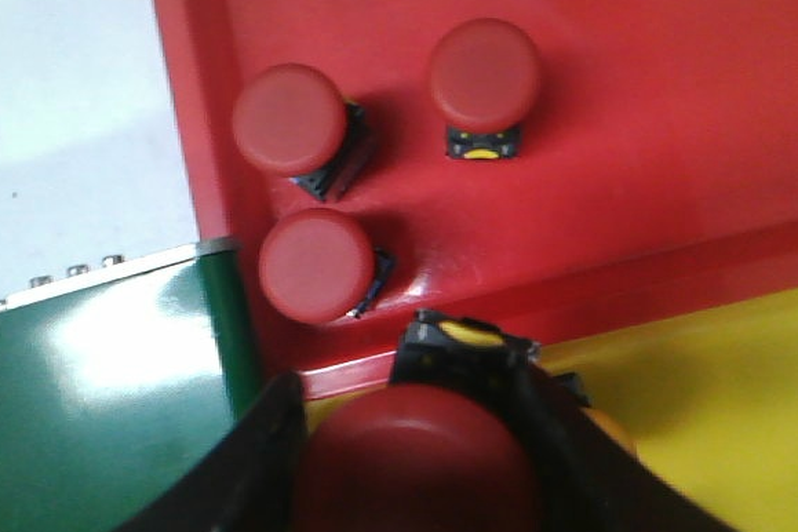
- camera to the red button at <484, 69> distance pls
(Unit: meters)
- 0.225 meters
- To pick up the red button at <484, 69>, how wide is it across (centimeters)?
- 3.6 centimeters
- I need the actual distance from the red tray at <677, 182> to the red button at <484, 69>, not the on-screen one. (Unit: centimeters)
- 11.2 centimeters
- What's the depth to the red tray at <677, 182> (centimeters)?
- 28.6 centimeters
